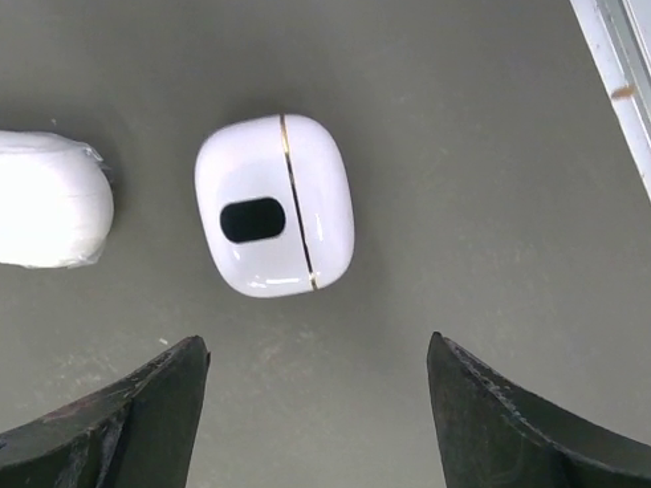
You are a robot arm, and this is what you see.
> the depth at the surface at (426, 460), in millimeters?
roughly 197 millimeters
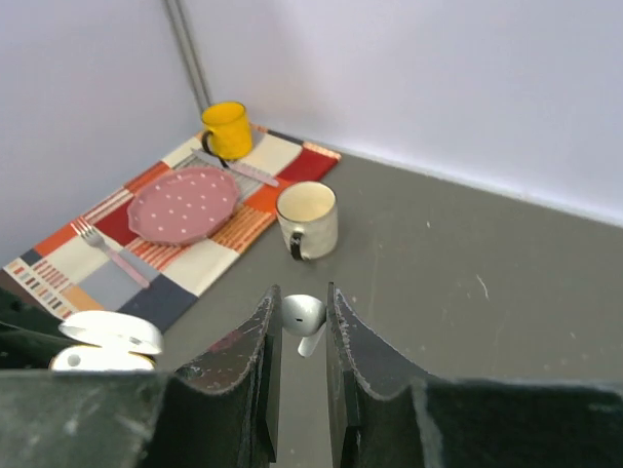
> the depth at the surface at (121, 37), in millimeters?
roughly 740 millimeters
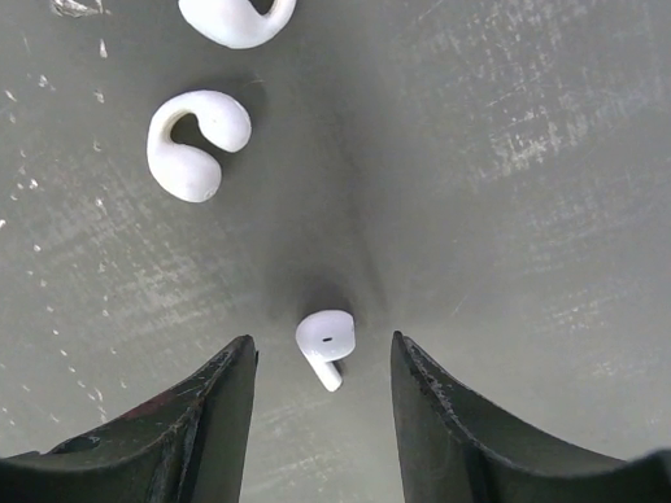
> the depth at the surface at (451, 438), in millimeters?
roughly 77 millimeters
